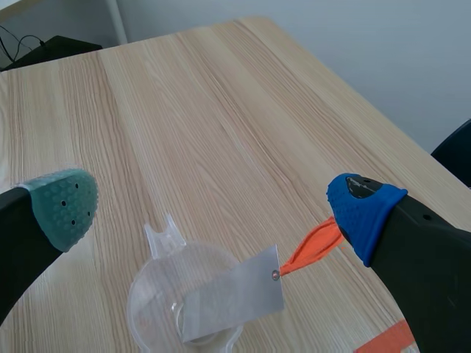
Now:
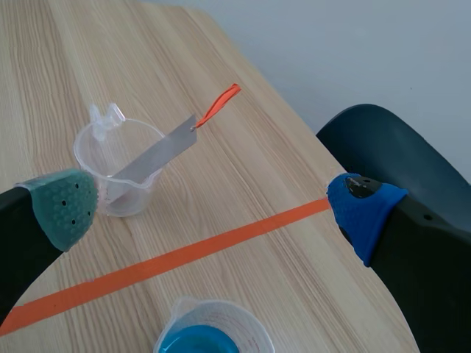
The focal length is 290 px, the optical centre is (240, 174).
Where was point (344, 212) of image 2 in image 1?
on the gripper
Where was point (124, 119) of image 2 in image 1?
[185, 243]
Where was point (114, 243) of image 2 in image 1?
out of view
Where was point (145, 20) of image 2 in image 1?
[200, 51]
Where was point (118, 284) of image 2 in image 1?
out of view
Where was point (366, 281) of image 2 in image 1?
out of view
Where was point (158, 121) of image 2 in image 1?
[230, 193]
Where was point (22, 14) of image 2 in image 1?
[81, 88]
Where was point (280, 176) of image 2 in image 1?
hidden
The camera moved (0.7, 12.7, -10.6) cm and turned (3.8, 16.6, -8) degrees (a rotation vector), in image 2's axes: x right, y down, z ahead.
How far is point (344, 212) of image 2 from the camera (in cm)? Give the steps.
Same point in image 1: it moves with the camera, so can't triangulate
Estimated depth ≈ 10.5 cm
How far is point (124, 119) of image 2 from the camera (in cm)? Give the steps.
Same point in image 1: (185, 243)
Lens distortion: small
Without the rotation = (185, 243) rotated by (-3.8, -16.6, 8) degrees = (76, 257)
Shift in y = 257 − 119 = 138 px
Pixels from centre = 257 − 174 = 83 px
Depth = (focal length × move down − pixels from centre × move ahead) / shift = (290 × 12.7 − 83 × (-10.6)) / 138 = (3683 − (-879.8)) / 138 = 4562.8 / 138 = 33.1 cm
